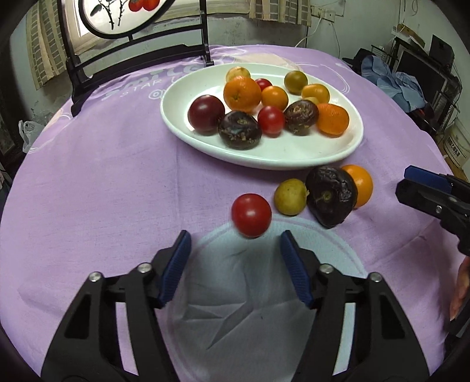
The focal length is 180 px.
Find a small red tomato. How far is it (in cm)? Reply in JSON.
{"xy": [252, 214], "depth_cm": 11.6}
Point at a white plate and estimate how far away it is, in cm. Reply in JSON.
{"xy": [288, 151], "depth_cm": 17.2}
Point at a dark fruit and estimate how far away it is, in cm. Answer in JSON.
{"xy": [332, 198], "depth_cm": 11.6}
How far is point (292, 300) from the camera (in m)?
0.10
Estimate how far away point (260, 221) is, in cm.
11.6
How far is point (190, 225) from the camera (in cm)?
13.4
